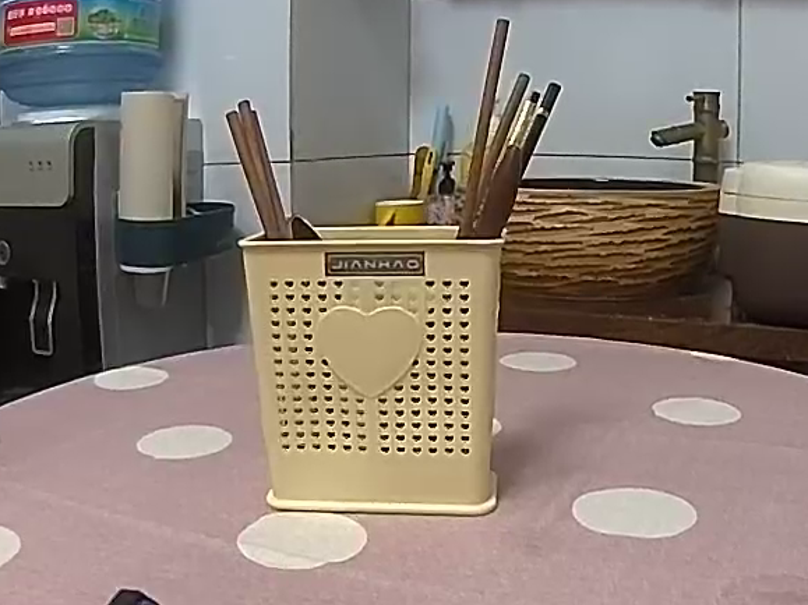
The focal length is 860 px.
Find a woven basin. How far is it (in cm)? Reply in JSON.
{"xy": [611, 239], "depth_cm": 105.2}
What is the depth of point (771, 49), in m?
1.319
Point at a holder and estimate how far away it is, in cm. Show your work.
Position in the image: (381, 371)
Endpoints: (257, 370), (494, 370)
Apparent span = 494 - 257 = 237 px
True span: about 13.1 cm
Depth = focal length * true span / apparent span = 860 * 13.1 / 237 = 47.5 cm
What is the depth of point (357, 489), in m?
0.477
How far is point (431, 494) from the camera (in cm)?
47.8
